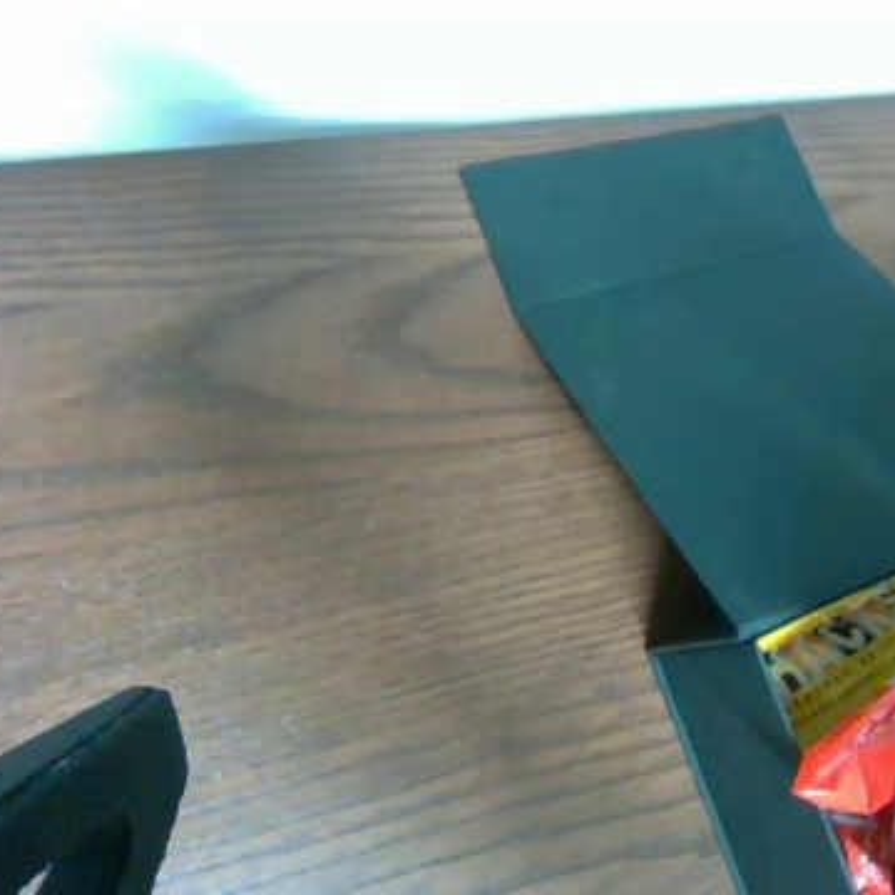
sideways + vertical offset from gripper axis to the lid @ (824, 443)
11.7cm right, 7.5cm down

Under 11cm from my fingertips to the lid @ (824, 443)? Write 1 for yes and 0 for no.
0

